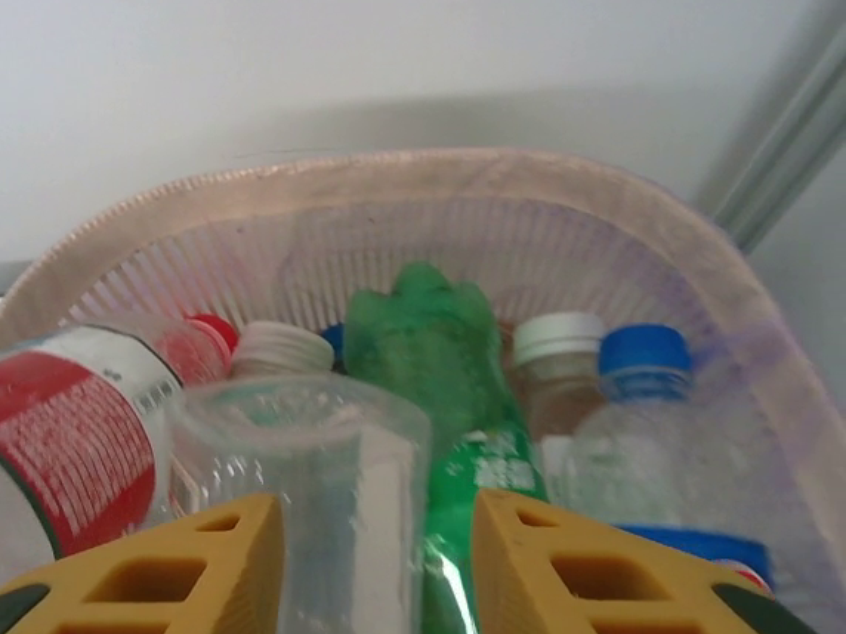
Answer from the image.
<question>What left-right and up-down translation of the end effector aligns it with the bin at column 388, row 200, leaving depth alone?</question>
<answer>Right by 0.5 cm and up by 0.8 cm.</answer>
<question>Is the bin at column 388, row 200 beyond where the jaws end up after a 34 cm advance along their pointing direction?</question>
<answer>No.</answer>
